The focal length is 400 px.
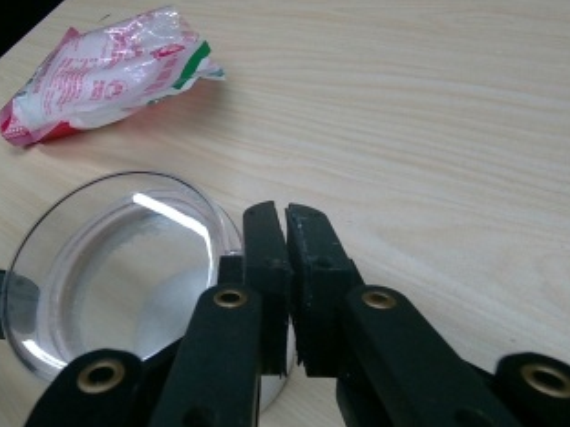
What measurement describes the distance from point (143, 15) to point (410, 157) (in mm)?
239

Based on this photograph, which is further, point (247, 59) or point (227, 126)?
point (247, 59)

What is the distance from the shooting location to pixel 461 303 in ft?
0.65

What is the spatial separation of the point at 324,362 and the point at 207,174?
0.709 ft

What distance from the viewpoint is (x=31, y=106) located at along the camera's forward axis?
0.31m

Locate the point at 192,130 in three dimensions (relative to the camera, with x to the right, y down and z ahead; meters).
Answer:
(-0.073, -0.065, 0.305)

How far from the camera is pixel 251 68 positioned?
32.9cm

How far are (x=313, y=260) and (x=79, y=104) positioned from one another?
285 mm

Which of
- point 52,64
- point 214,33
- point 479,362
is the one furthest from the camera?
point 214,33

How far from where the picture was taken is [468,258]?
21.0 centimetres

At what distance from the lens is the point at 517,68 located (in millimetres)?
269

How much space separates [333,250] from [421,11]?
0.30 m

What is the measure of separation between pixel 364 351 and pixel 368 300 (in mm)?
11

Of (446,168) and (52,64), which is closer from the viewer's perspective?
(446,168)

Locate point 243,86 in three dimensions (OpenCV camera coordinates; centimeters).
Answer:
(-3.4, -10.3, 31.9)

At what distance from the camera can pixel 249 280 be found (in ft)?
0.25

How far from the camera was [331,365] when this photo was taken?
0.08 meters

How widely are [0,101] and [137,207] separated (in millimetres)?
373

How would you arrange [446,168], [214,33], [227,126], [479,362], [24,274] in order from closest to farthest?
[24,274]
[479,362]
[446,168]
[227,126]
[214,33]

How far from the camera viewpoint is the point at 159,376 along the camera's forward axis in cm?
5.9

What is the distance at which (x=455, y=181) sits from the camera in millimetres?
235

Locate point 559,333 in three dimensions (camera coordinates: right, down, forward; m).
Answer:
(0.119, 0.052, 0.186)
